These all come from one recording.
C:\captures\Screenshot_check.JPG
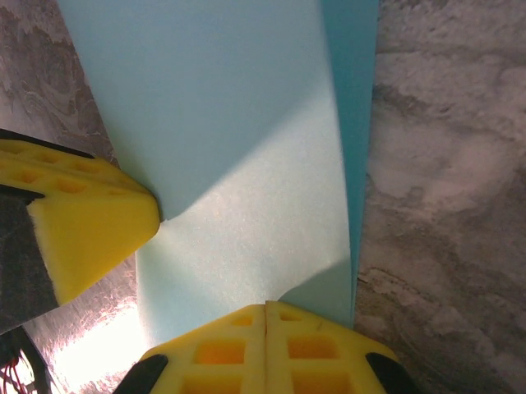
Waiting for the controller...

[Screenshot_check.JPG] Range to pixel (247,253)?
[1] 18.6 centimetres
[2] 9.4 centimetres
[2]
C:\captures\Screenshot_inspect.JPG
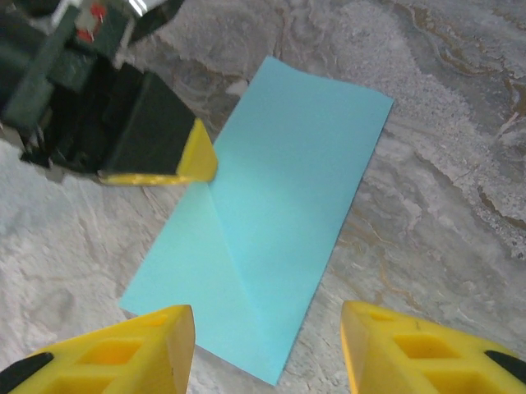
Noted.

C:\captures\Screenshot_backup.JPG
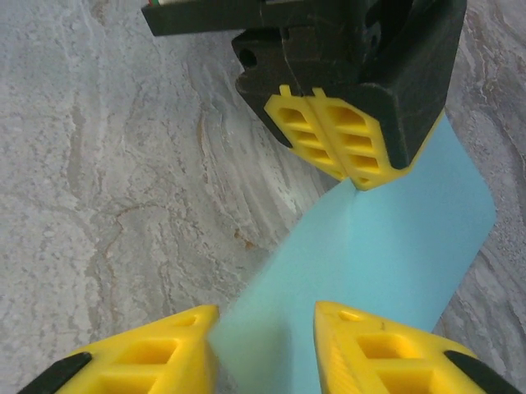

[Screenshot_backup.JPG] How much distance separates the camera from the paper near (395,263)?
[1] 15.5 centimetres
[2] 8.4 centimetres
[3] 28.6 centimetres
[1]
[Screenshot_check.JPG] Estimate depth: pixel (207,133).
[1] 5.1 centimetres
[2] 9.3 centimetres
[2]
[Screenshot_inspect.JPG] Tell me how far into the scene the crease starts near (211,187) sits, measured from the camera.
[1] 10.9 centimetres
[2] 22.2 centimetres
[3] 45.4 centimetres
[2]
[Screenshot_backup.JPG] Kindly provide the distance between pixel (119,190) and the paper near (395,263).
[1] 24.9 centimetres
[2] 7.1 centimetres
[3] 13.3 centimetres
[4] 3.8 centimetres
[3]
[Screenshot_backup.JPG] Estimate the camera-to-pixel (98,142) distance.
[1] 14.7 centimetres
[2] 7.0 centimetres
[1]
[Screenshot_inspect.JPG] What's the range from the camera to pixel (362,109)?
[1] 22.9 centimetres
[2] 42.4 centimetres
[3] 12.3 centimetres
[1]
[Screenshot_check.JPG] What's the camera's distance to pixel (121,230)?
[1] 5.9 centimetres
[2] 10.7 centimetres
[2]
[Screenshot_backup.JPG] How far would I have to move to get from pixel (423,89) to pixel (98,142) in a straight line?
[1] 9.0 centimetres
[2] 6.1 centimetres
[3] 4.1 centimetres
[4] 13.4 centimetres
[4]
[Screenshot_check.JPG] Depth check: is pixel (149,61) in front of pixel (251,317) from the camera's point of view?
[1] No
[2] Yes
[1]
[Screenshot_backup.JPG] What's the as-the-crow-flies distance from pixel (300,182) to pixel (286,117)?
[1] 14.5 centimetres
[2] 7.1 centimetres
[2]
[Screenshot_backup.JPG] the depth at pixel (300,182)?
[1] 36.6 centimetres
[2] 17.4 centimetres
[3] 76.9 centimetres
[2]
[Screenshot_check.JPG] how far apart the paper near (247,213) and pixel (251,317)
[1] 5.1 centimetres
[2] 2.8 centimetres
[2]
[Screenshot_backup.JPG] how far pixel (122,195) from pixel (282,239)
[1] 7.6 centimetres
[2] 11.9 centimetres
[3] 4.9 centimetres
[1]
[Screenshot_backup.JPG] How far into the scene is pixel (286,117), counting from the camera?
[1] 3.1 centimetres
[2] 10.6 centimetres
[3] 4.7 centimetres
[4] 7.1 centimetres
[2]
